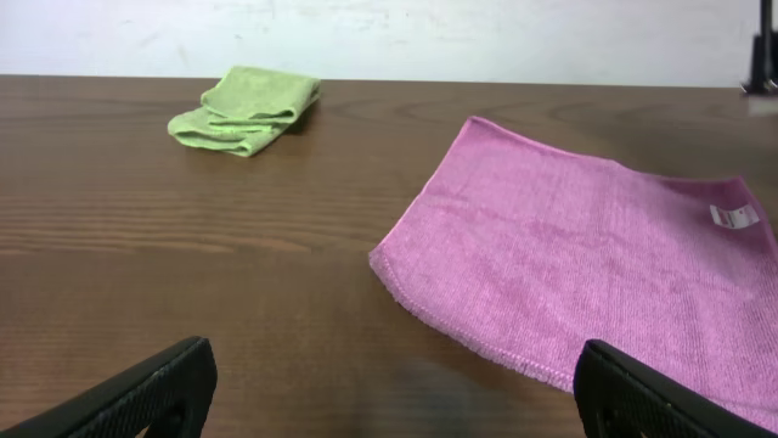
Prompt: What is the depth gap between the gripper fingertips and the white tag at (736, 219), along the approach direction only, in millimetres? Reply in plain English.
Response: 261 millimetres.

Prompt: How far away along the pointing direction is the soft orchid-purple microfibre cloth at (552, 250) from the gripper fingertips, in millimetres? Reply in plain English.
Response: About 222 millimetres along the axis.

Prompt: State the lateral offset of the soft orchid-purple microfibre cloth with respect to the gripper tips. Report lengths in millimetres. Reply in plain English.
Response: Something like 138 millimetres to the right.

Prompt: For the next grasp on the white tag at (736, 219), shift left or shift right? Reply in plain English.
Response: Going by the photo, right.

